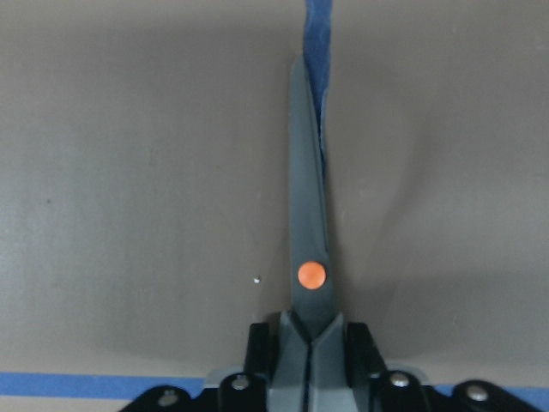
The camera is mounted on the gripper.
Operator: Give me the depth of the spot at column 125, row 124. Use mm. Leave out the unit.
Robot: 155
Operator: Is the scissors at column 306, row 197 nearer the camera than the spot at column 252, row 377, or is it the reverse?
Robot: spot at column 252, row 377
Operator: Which sits further from the lens, the spot at column 301, row 375 or the spot at column 141, row 242?
Robot: spot at column 141, row 242
Operator: Checking: how far is the spot at column 482, row 335 from my camera right now? Use mm. Leave out the unit.
Robot: 160
Operator: Report the point-to-point distance between the spot at column 301, row 375 and the scissors at column 306, row 197. Use mm. Leave out the unit.
Robot: 62
